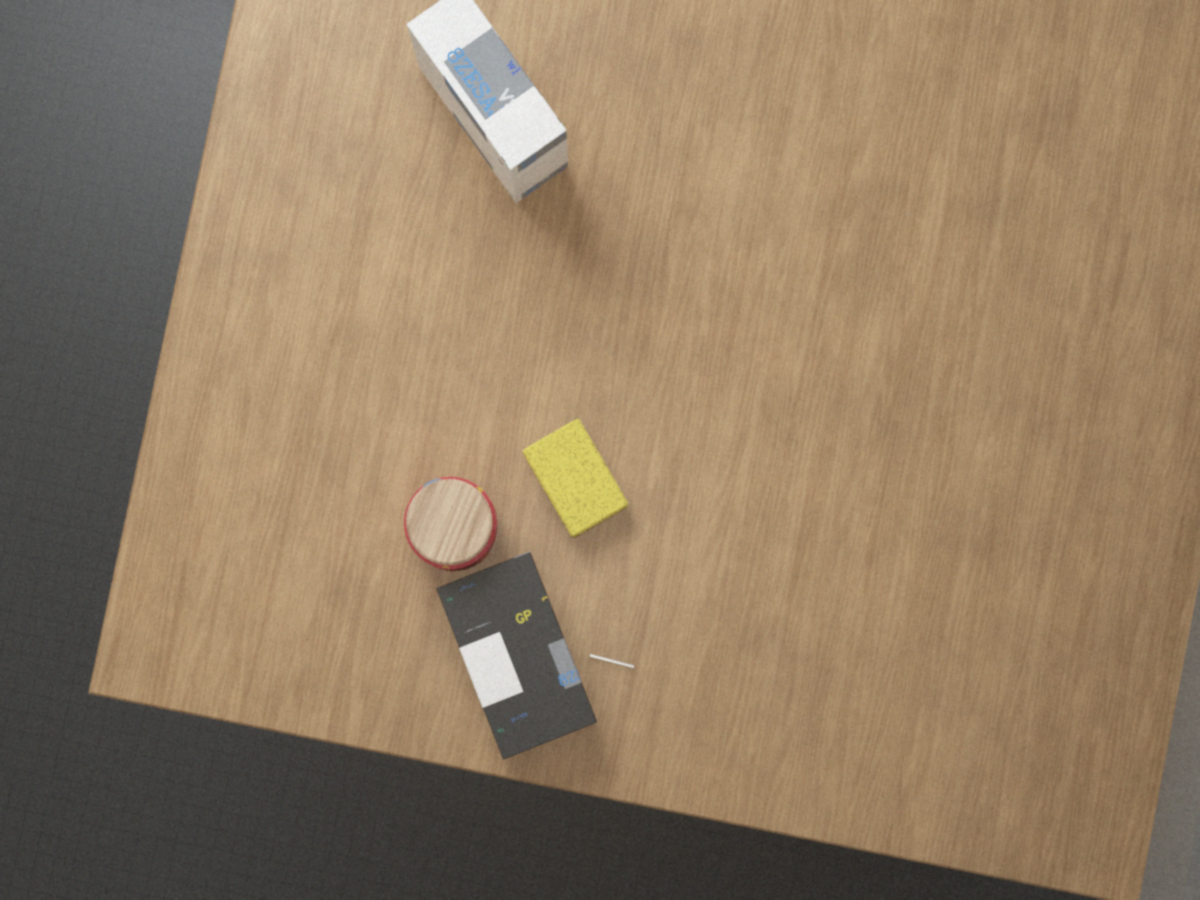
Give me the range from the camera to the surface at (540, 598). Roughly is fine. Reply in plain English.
The depth is 2.8 m.
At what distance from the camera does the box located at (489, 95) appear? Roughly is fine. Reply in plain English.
2.7 m.
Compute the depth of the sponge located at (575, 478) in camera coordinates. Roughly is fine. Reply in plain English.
The camera is 2.8 m from the sponge located at (575, 478).
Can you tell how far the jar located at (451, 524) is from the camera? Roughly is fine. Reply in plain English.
Roughly 2.8 m.
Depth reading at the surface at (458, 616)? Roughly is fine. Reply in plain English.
The surface at (458, 616) sits about 2.8 m away.
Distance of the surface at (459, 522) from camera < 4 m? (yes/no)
Yes
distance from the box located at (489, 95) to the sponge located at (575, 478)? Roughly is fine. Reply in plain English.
That's roughly 0.4 m.
